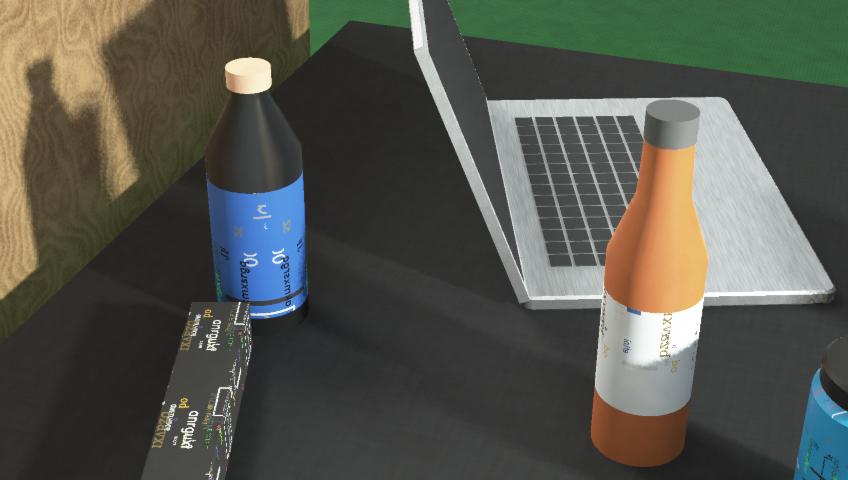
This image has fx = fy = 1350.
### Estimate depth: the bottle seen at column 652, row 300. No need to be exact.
78 cm

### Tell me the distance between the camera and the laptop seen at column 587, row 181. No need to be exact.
114 cm

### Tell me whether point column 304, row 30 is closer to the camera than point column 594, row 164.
no

